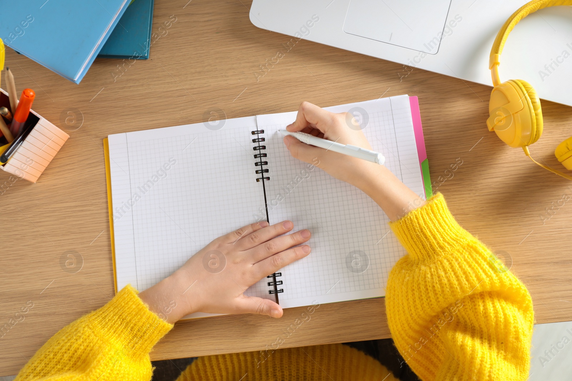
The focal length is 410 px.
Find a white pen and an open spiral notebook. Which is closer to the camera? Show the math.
White pen: pixel (338, 146), depth ≈ 43.5 cm
Open spiral notebook: pixel (253, 189), depth ≈ 49.2 cm
Compare the depths: 43.5 < 49.2
Closer: white pen
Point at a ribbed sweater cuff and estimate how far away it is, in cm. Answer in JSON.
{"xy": [131, 322], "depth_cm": 45.6}
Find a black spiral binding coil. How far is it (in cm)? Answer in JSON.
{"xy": [264, 178], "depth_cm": 49.2}
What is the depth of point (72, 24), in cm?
46.6
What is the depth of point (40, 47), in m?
0.46
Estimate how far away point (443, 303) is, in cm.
42.8
